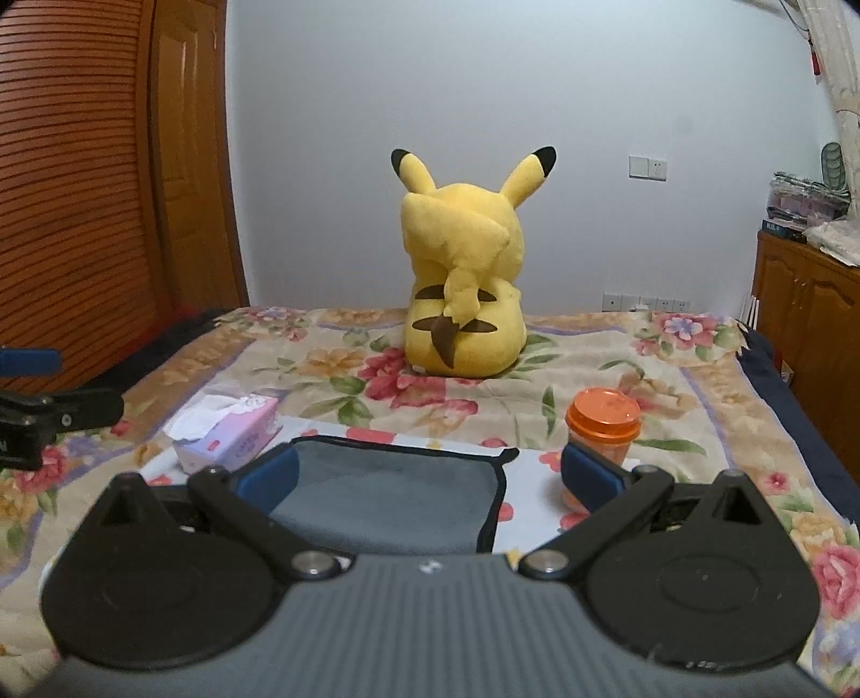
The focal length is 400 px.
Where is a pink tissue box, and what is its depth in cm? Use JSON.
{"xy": [231, 435], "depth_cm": 47.6}
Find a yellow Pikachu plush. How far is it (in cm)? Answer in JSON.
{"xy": [463, 274], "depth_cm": 65.6}
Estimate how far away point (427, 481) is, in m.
0.46
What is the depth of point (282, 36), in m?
1.37
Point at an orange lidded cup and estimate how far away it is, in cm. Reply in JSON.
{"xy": [602, 424], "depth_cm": 35.1}
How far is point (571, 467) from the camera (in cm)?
12.1
